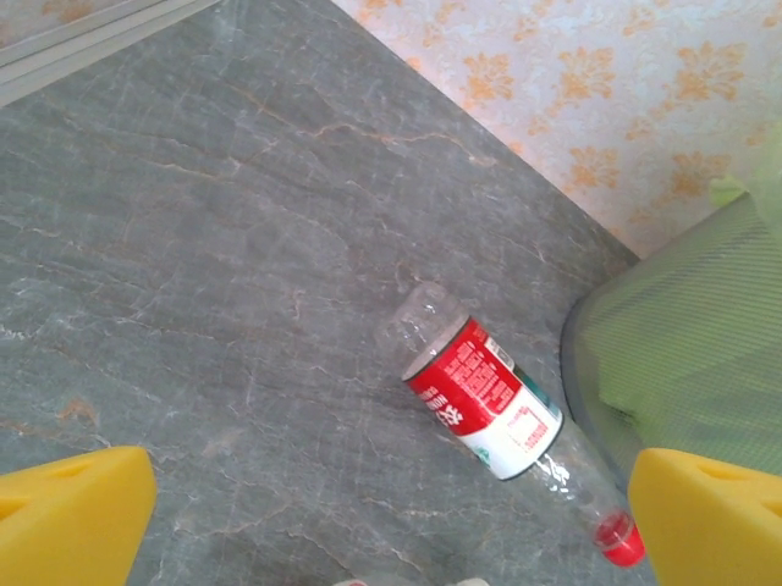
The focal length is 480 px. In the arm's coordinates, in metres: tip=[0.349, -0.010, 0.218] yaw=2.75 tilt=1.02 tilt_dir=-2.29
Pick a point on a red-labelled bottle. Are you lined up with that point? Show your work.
Red-labelled bottle: at (479, 393)
Where the gripper would land if lowered vertically: (222, 519)
Offset right in the picture ≈ 0.134 m
Offset up in the picture ≈ 0.071 m
Picture right, in the arm's axes = (cos(yaw), sin(yaw)) = (cos(2.75), sin(2.75)) = (-0.924, 0.382)
Picture up, in the arm's axes = (-sin(yaw), cos(yaw)) = (-0.382, -0.924)
Move = offset right · picture right + offset up · picture up = 0.134 · (-0.924, 0.382) + 0.071 · (-0.382, -0.924) = (-0.151, -0.014) m
New position = tip + move = (0.349, -0.010) + (-0.151, -0.014) = (0.198, -0.024) m
Length of the move = √((-0.151)² + (-0.014)²) = 0.152 m
Lined up (within 0.02 m)? 0.152 ≥ 0.02, so no
